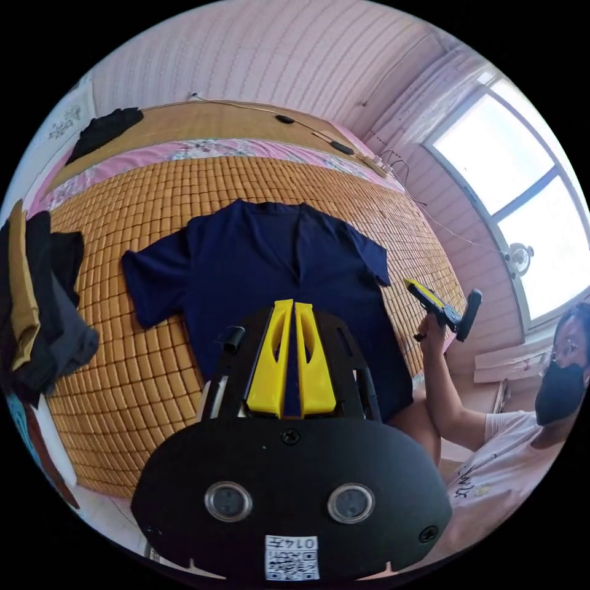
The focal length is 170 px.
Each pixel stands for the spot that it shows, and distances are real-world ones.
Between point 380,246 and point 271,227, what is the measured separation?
0.42 m

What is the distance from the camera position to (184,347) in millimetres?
277

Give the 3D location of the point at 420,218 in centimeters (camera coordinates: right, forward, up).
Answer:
(88.8, 98.9, 59.9)

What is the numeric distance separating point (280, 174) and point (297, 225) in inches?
10.86

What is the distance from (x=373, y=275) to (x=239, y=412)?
53.4 centimetres

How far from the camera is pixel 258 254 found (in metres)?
0.40

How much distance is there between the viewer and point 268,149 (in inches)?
23.59

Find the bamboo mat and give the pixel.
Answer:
(154, 203)

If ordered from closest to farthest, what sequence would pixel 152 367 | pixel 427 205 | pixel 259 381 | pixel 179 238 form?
1. pixel 259 381
2. pixel 152 367
3. pixel 179 238
4. pixel 427 205

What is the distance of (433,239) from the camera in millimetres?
959

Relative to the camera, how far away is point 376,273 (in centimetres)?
52.2

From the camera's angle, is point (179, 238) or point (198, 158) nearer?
point (179, 238)

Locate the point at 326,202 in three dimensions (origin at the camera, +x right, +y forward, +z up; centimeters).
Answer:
(10.5, 58.3, 36.8)

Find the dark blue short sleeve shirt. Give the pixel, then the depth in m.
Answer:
(276,270), 0.404 m

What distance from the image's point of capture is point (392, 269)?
1.969ft

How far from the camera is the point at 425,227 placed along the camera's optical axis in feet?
3.20

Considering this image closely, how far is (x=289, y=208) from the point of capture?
0.48m

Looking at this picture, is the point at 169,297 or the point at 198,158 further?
the point at 198,158

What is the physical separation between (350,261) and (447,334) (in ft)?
2.12
